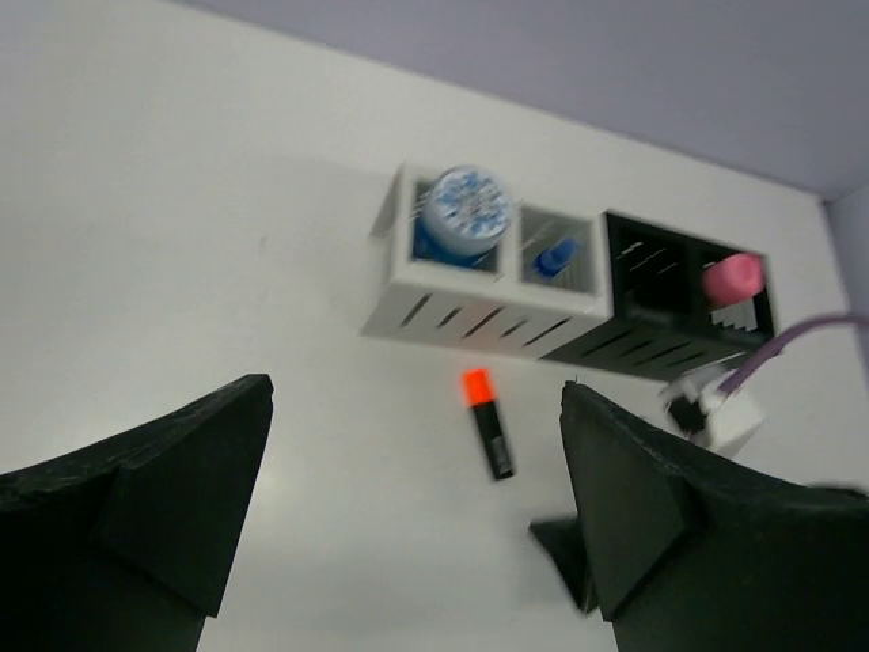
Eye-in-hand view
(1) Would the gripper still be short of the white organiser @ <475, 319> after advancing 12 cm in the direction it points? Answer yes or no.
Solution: yes
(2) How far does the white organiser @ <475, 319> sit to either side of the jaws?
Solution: 3.9 cm to the right
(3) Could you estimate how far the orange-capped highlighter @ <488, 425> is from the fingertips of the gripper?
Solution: approx. 36.2 cm
